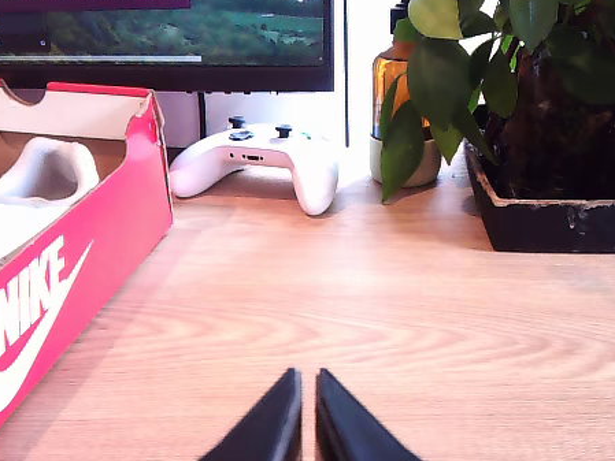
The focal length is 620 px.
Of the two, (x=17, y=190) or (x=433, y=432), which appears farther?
(x=17, y=190)

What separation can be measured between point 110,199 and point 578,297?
0.30 m

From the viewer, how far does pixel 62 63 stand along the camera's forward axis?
0.48m

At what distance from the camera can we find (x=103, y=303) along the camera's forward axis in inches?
16.00

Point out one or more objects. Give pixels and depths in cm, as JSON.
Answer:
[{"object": "red shoebox", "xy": [30, 323], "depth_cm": 32.8}, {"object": "white game controller", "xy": [258, 159], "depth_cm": 52.9}, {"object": "potted plant", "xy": [562, 89], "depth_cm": 44.9}]

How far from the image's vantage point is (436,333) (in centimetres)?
36.7

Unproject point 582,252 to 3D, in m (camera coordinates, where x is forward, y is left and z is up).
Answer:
(0.437, -0.191, -0.015)

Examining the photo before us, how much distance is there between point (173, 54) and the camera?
0.46 metres

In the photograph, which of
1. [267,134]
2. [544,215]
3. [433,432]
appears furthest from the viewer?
[267,134]

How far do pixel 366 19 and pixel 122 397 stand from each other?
0.40 meters

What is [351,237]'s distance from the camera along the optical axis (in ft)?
1.56

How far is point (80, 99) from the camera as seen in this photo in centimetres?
45.6

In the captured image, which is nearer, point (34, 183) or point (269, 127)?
point (34, 183)

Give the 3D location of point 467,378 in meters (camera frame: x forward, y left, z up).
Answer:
(0.331, -0.085, -0.079)

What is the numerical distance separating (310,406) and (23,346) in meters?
0.25

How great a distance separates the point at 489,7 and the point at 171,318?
29.3cm

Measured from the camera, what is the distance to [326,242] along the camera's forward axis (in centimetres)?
47.0

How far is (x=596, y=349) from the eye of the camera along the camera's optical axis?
0.35 meters
